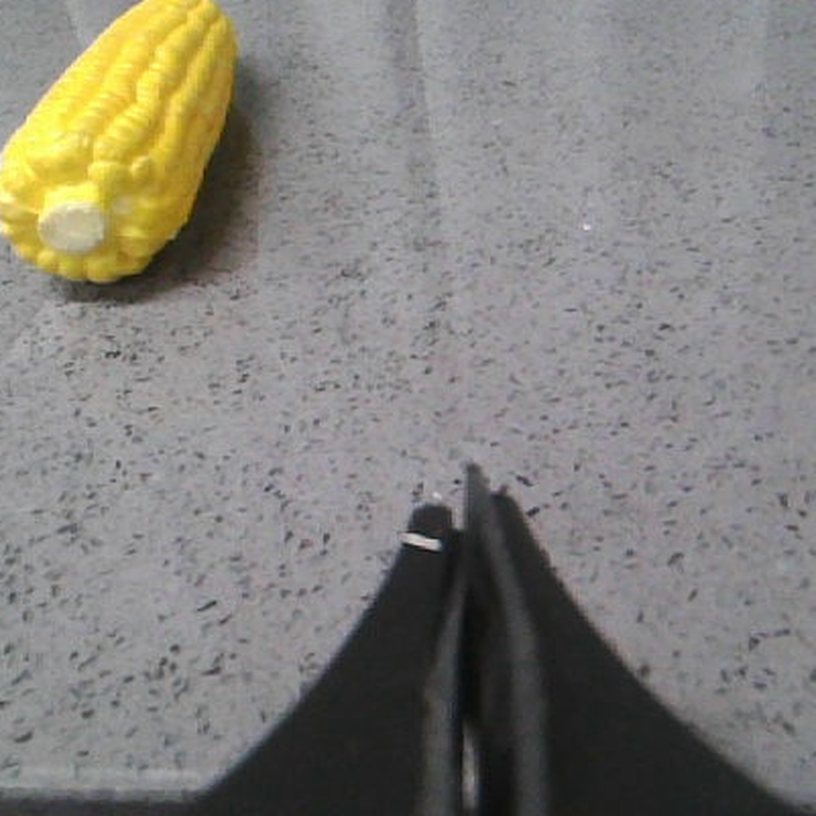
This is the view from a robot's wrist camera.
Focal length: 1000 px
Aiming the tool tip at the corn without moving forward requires 9 cm left and 1 cm up.
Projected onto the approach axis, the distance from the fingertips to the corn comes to 15 cm.
